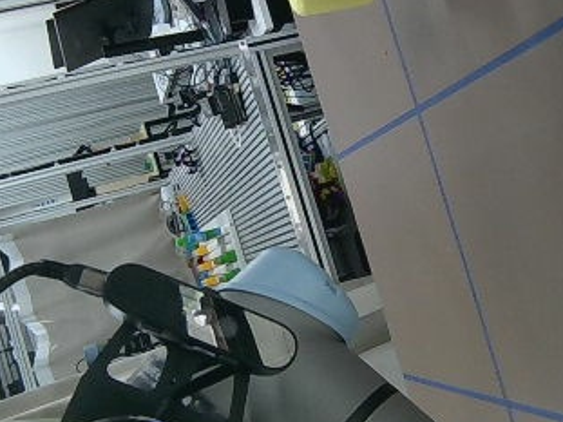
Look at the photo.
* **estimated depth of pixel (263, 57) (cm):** 206.9
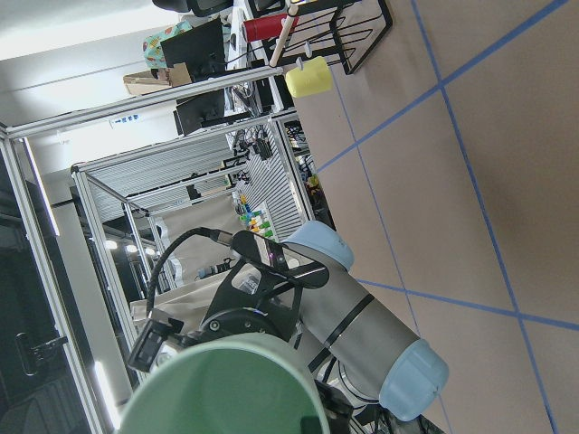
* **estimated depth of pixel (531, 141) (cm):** 55.0
